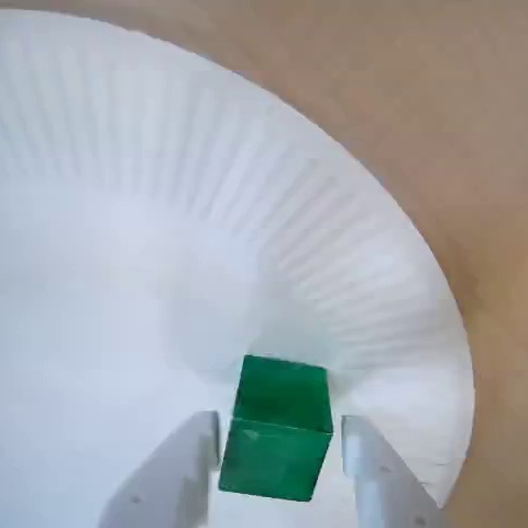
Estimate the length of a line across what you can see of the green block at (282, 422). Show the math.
Real span ≈ 3.7 cm
Edges: (267, 496), (295, 362)
Apparent span = √((295 − 267)² + (496 − 362)²) = 137 px
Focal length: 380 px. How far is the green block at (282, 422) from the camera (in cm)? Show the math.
Depth = focal length × real span ÷ apparent span = 380 × 3.7 ÷ 137 = 10.3 cm
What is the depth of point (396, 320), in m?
0.107
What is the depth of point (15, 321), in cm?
10.6
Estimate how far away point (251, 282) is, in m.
0.102
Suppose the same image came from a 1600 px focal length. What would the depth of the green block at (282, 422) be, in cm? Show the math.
Depth = focal length × real span ÷ apparent span = 1600 × 3.7 ÷ 137 = 43.2 cm
